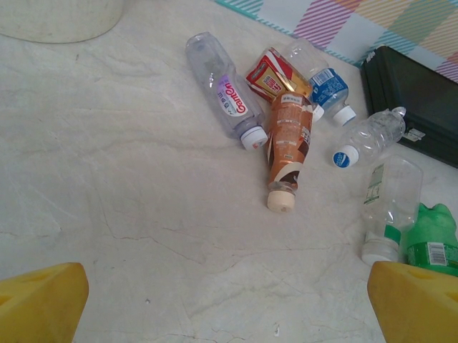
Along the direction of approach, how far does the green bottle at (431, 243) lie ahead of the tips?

About 22.2 cm.

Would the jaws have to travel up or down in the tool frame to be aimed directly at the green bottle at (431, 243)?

Down.

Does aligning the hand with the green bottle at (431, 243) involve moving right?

Yes.

